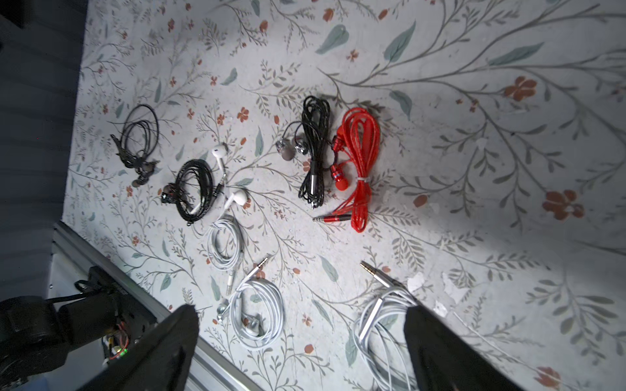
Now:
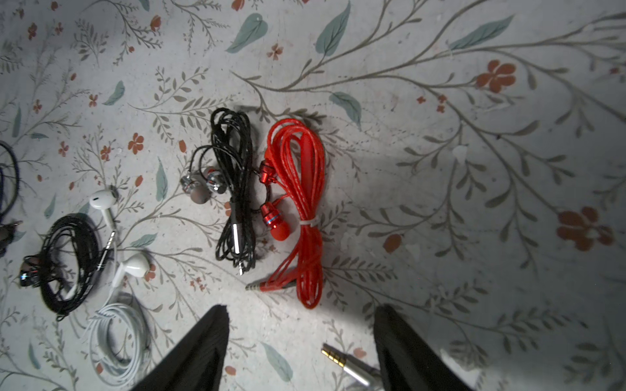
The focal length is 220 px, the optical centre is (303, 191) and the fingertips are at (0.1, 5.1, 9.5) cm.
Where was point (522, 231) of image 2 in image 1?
[517, 202]
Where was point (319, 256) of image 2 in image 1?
[367, 202]
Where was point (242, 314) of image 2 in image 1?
[308, 237]
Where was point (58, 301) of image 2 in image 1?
[186, 214]
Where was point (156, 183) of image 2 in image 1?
[255, 144]
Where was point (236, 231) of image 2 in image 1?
[313, 179]
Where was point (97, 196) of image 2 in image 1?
[217, 148]
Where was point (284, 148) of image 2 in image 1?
[353, 128]
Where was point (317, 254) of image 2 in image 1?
[366, 201]
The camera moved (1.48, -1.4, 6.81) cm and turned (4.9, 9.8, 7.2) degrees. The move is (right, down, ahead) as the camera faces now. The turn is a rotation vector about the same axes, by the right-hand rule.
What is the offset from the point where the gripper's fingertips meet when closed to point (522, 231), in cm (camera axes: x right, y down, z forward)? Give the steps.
Match in image 1: (517, 202)
Lens distortion: small
Without the rotation = (517, 202) rotated by (-4.9, -9.8, -7.2) degrees = (455, 197)
Disparity in x = 455 - 522 = -67 px
Pixels from centre = 455 - 303 = 152 px
Depth = (focal length * move right - pixels from centre * move ahead) / disparity = (220 * 1.48 - 152 * 6.81) / (-67) = (325.6 - 1035.12) / (-67) = -709.52 / (-67) = 10.6 cm
Right of the camera: about 10.6 cm
Down from the camera: about 1.8 cm
From the fingertips = (right, down, depth) - fingertips = (10.6, 1.8, 10.6) - (0.1, 5.1, 9.5) = (10.5, -3.3, 1.1) cm
Would closing now pinch that exact spot? no
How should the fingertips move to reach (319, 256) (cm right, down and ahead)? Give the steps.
Match in image 1: (367, 202)
Lens distortion: small
Without the rotation = (367, 202) rotated by (-4.9, -9.8, -7.2) degrees = (330, 215)
Disparity in y = 215 - 256 = -41 px
Pixels from centre = 215 - 191 = 24 px
Depth = (focal length * move down - pixels from centre * move ahead) / disparity = (220 * (-1.4) - 24 * 6.81) / (-41) = (-308 - 163.44) / (-41) = -471.44 / (-41) = 11.5 cm
Right of the camera: about 0.8 cm
Down from the camera: about 3.1 cm
From the fingertips = (right, down, depth) - fingertips = (0.8, 3.1, 11.5) - (0.1, 5.1, 9.5) = (0.7, -2.0, 2.0) cm
Would closing now pinch that exact spot? no
